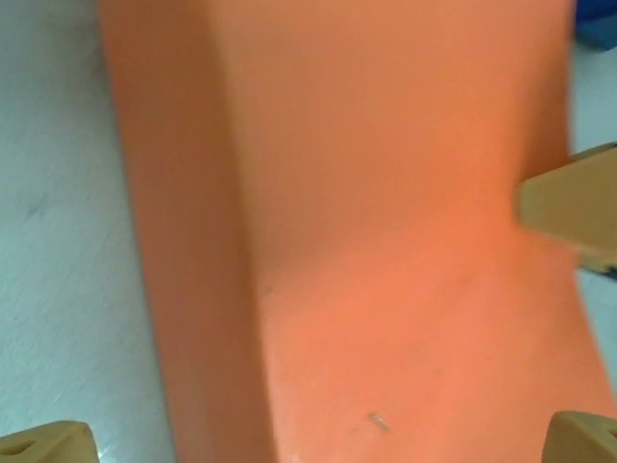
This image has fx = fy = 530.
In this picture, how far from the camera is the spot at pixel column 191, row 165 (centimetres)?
13.2 centimetres.

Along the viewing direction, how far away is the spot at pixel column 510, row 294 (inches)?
7.0 inches.

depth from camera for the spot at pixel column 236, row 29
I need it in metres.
0.118 metres.

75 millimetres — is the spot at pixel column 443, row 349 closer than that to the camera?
No.

